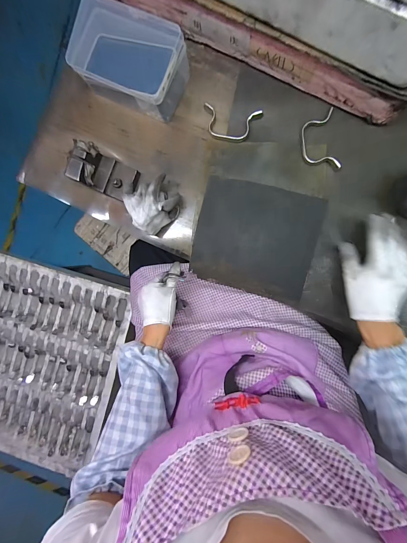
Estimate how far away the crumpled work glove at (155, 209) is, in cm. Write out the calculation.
Edge pixels: (130, 186), (152, 236)
Real span ≈ 9.4 cm
Span in pixels = √((152 − 130)² + (236 − 186)²) = 55 px
Focal length ≈ 270 px
Depth = focal length × real span / span in pixels = 270 × 9.4 / 55 = 46.1 cm
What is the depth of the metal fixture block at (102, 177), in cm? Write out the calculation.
Edge pixels: (68, 156), (137, 187)
Real span ≈ 13.3 cm
Span in pixels = √((137 − 68)² + (187 − 156)²) = 76 px
Depth = focal length × real span / span in pixels = 270 × 13.3 / 76 = 47.2 cm
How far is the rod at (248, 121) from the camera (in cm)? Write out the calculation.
Edge pixels: (203, 107), (263, 115)
Real span ≈ 10.7 cm
Span in pixels = √((263 − 203)² + (115 − 107)²) = 61 px
Depth = focal length × real span / span in pixels = 270 × 10.7 / 61 = 47.4 cm
